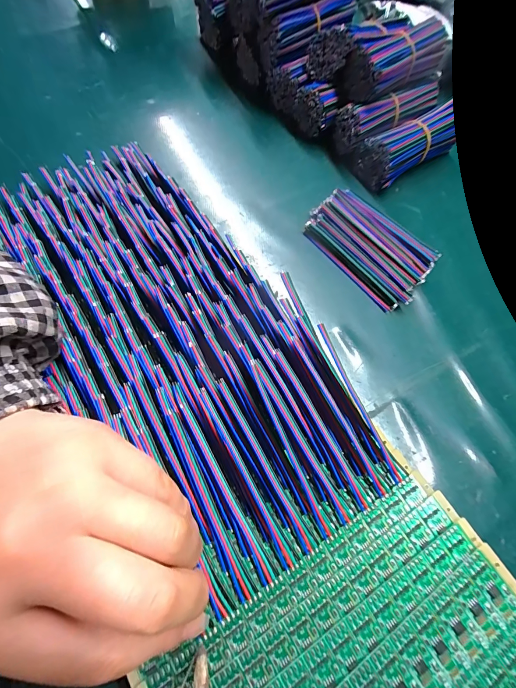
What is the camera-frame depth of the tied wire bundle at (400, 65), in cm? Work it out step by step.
Opposite edges: (339, 82), (447, 41)
Real size across the view ≈ 10.1 cm
Size in pixels = √((447 - 339)² + (82 - 41)²) = 116 px
Focal length ≈ 330 px
Distance from the camera = focal length × real size / size in pixels = 330 × 10.1 / 116 = 28.7 cm
